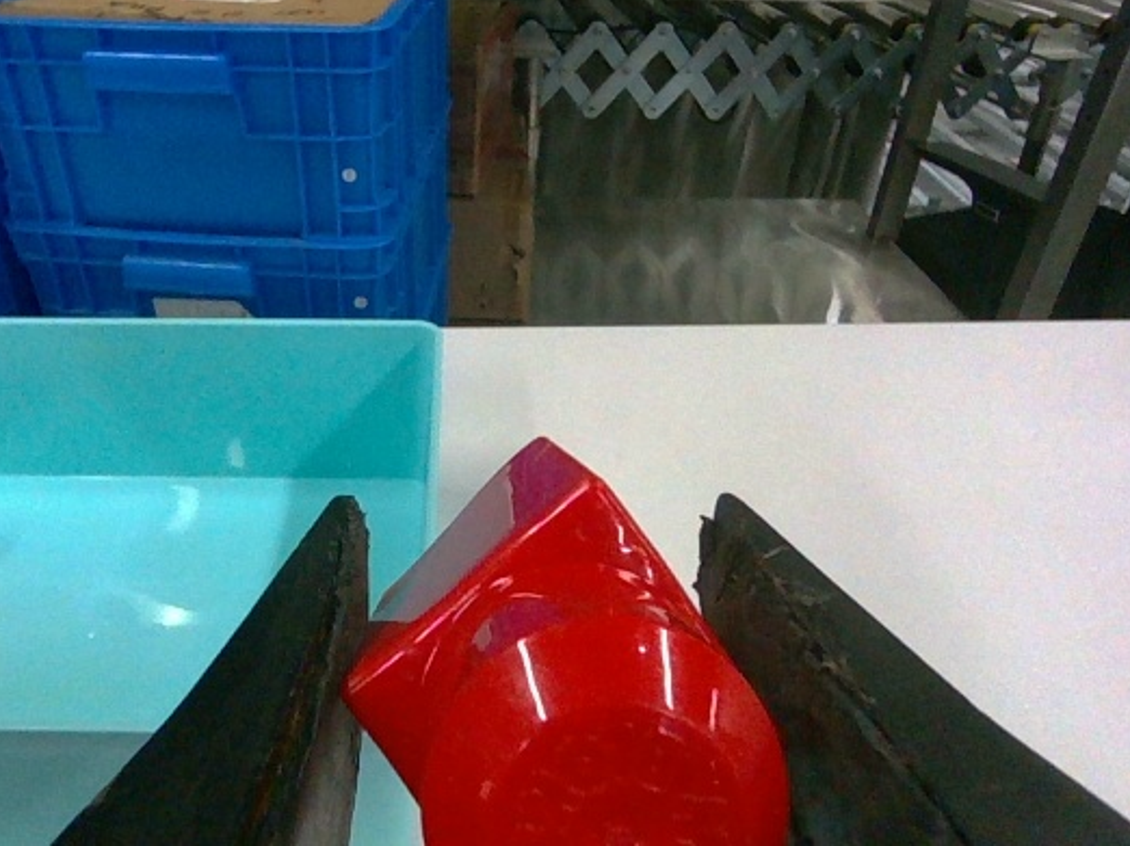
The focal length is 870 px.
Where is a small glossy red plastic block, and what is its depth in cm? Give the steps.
Location: (544, 689)
Edges: (421, 802), (698, 616)
Size in the image = √((698 − 421)² + (802 − 616)²) = 334 px
True size ≈ 2.8 cm
Depth = focal length × true size / size in the image = 870 × 2.8 / 334 = 7.3 cm
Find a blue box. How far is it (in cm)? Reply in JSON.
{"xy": [232, 130], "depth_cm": 63.3}
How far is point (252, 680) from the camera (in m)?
0.069
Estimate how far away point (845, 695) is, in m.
0.073
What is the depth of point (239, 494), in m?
0.483
